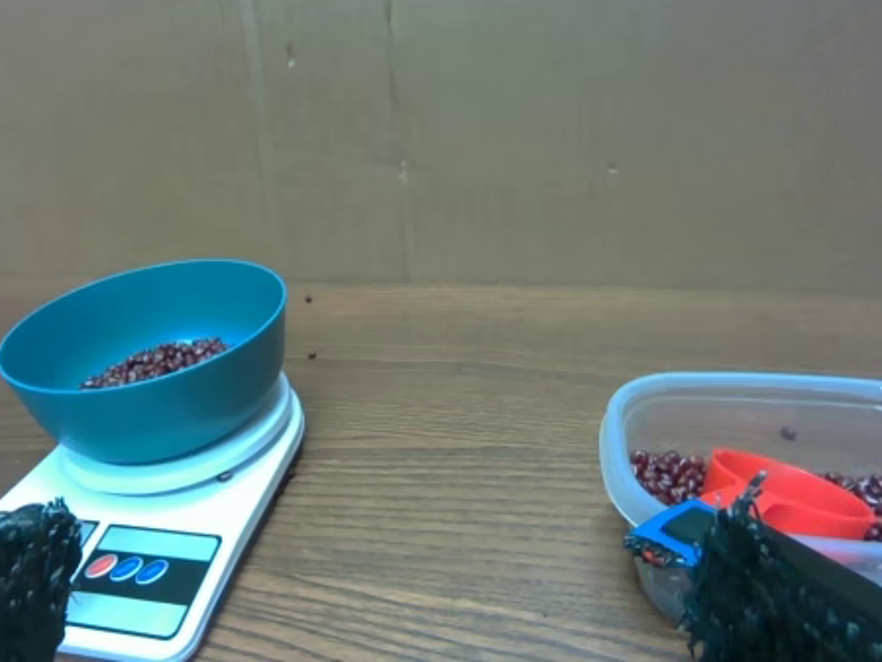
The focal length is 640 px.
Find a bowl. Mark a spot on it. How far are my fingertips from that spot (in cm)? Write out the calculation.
Where the fingertips would meet: pixel (392, 539), depth ~ 9.5 cm
Bowl: pixel (144, 423), depth ~ 32.4 cm
Ahead = object depth - fingertip depth = 32.4 - 9.5 = 22.9 cm
Right of the fingertips ~ -12.7 cm
Down from the fingertips ~ 2.6 cm
Distance = sqrt(ahead**2 + right**2 + down**2) = sqrt(22.9**2 + (-12.7)**2 + 2.6**2) = 26.3 cm
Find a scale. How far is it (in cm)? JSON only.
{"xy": [169, 513], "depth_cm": 34.1}
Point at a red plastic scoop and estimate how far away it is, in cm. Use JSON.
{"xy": [806, 505], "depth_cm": 28.1}
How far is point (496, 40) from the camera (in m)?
0.55
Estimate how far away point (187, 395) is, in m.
0.32
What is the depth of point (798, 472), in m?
0.30
